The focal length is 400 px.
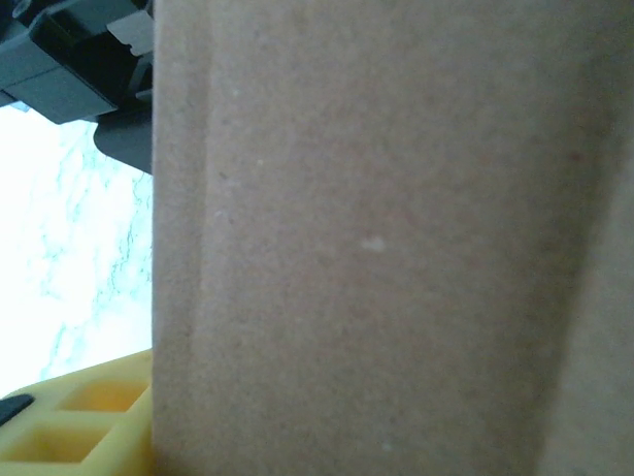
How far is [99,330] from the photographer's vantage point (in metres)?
0.300

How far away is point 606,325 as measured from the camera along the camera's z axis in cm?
4.5

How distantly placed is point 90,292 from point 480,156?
0.317 metres

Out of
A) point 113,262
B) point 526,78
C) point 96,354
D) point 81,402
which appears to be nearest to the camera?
point 526,78

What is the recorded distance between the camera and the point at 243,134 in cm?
4.8

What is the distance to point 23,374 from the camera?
13.58 inches

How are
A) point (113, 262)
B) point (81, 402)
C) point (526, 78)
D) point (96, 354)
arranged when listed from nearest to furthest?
point (526, 78) → point (81, 402) → point (113, 262) → point (96, 354)

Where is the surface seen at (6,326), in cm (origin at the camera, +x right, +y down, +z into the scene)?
(-26.7, 7.6, 34.1)

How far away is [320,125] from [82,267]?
0.304m

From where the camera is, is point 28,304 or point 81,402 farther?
point 28,304

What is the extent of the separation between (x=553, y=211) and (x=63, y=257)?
0.335m

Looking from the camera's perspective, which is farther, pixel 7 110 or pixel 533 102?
pixel 7 110

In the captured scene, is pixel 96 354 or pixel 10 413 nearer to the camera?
pixel 10 413

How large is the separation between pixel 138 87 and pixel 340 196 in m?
0.086

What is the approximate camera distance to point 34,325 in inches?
12.87

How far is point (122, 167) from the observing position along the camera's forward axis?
0.263m

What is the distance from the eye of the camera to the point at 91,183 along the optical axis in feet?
0.904

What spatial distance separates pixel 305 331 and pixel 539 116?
3.6 cm

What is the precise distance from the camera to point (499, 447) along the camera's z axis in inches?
2.03

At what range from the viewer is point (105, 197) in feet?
0.896

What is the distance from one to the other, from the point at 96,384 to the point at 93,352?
0.920ft

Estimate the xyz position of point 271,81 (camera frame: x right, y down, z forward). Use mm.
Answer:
(-5, -18, 46)

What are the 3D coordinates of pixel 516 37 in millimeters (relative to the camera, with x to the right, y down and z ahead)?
(21, -21, 41)
